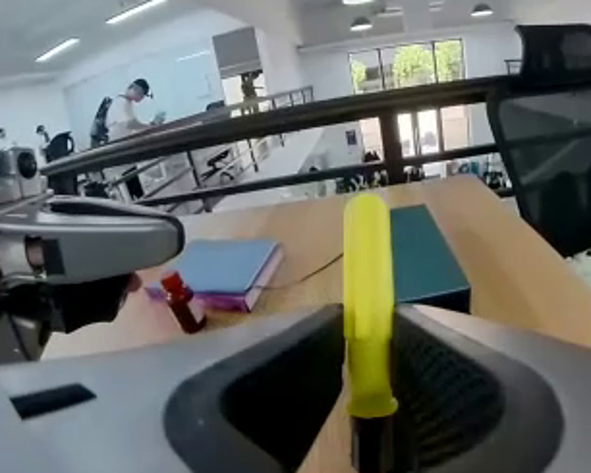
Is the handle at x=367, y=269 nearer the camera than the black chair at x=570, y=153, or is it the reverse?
the handle
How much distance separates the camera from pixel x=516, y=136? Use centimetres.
52.1 cm
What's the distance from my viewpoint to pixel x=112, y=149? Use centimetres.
101.8 cm
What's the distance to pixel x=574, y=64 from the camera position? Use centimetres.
42.2 cm
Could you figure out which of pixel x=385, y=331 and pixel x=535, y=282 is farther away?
pixel x=535, y=282
